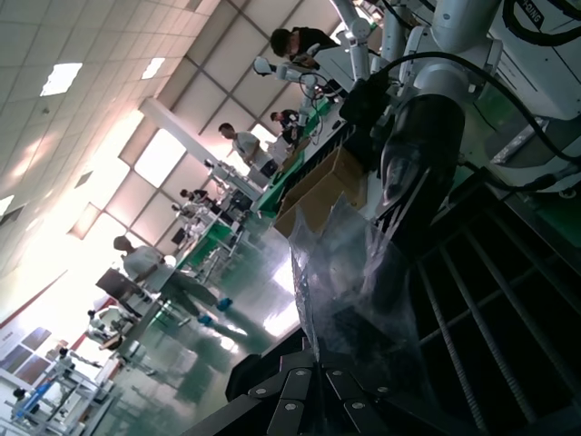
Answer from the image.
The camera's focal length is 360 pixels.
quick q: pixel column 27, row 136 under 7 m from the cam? yep
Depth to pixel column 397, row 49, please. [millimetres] Close to 1128 mm.
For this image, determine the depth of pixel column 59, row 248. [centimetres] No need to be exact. Roughly 719 cm from the viewpoint.
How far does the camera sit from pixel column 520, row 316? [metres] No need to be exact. Somewhere near 0.33 m.
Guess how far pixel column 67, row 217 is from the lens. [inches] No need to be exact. Close to 285 in.
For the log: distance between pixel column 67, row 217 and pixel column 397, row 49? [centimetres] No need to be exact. About 784 cm, straight-line.
